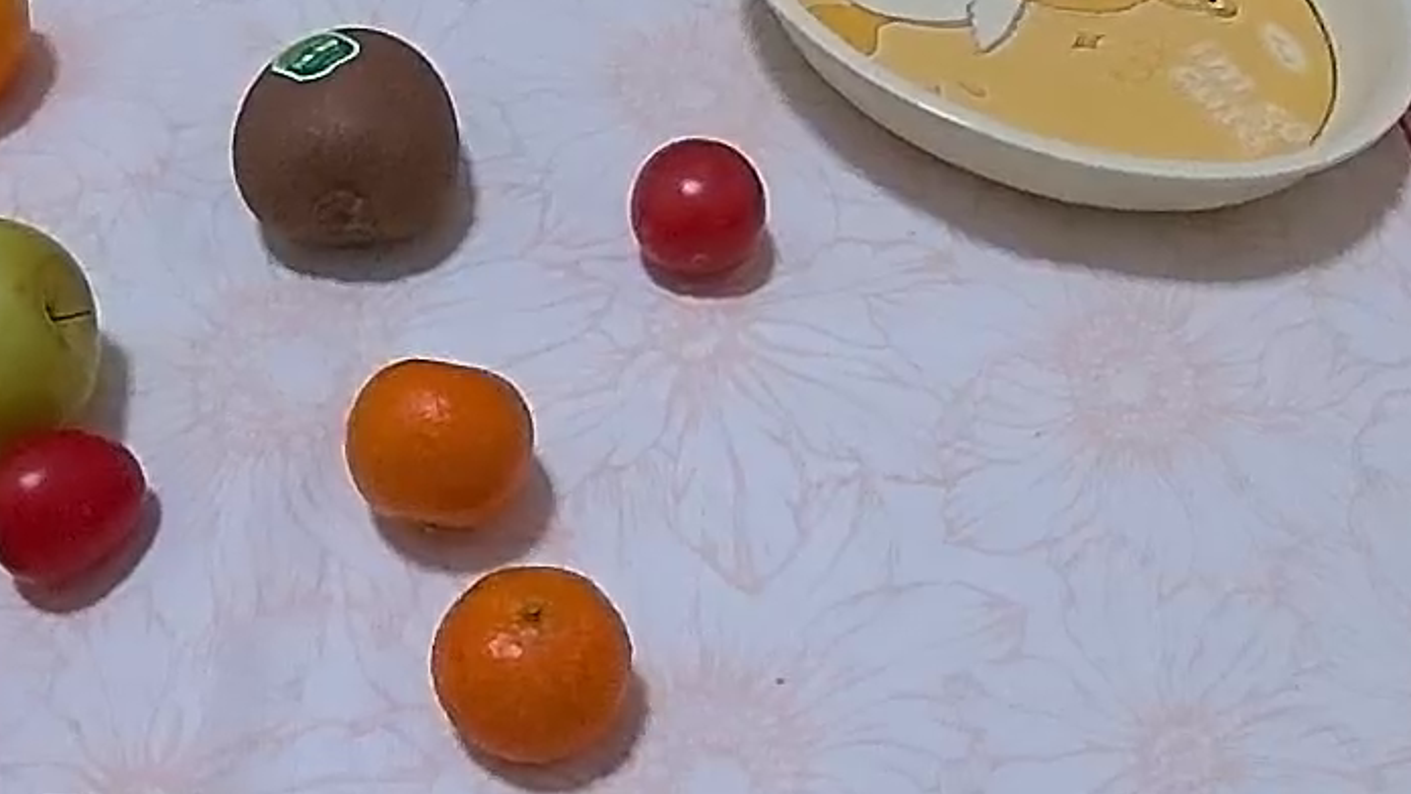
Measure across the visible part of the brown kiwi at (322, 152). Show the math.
Actual span ~ 5.3 cm
Endpoints: (231, 165), (459, 135)
Apparent span = sqrt((459 - 231)**2 + (165 - 135)**2) = 230 px
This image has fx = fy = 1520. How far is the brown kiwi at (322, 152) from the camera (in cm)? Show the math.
Depth = focal length * actual span / apparent span = 1520 * 5.3 / 230 = 35.0 cm
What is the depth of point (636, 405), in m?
0.333
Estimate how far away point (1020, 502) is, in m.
0.317
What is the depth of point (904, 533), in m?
0.313
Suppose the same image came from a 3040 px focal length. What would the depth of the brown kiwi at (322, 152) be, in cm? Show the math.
Depth = focal length * actual span / apparent span = 3040 * 5.3 / 230 = 70.1 cm
